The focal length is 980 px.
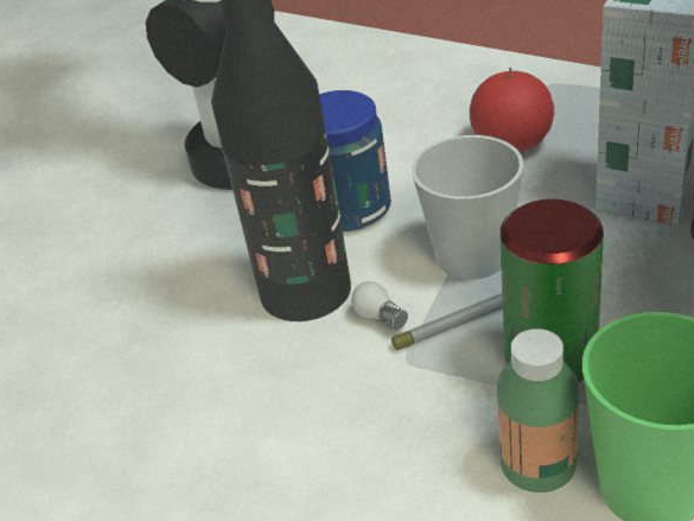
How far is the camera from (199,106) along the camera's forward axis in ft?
2.973

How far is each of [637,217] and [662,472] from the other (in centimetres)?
32.1

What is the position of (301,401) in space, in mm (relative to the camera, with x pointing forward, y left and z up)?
(709, 33, -102)

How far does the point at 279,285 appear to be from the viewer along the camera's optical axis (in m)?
0.754

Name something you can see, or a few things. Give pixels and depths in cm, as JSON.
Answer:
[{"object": "cup", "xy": [469, 217], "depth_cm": 73.4}, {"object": "marker", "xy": [447, 322], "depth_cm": 73.8}, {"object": "box", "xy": [655, 91], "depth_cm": 73.7}, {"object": "can", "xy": [552, 274], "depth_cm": 61.7}]

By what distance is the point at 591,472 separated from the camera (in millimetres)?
629

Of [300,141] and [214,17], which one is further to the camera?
[214,17]

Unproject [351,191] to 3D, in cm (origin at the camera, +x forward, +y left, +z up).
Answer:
(82.3, -0.4, 5.8)

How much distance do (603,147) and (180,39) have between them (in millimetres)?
367

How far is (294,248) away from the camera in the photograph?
2.387 feet

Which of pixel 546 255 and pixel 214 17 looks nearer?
pixel 546 255

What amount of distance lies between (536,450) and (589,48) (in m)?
2.087

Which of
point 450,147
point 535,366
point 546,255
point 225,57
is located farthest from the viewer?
point 450,147

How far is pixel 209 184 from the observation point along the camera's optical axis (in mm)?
930

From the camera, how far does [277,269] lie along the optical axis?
74.3 centimetres

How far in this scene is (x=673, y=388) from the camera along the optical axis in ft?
1.973

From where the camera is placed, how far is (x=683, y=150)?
2.482 feet
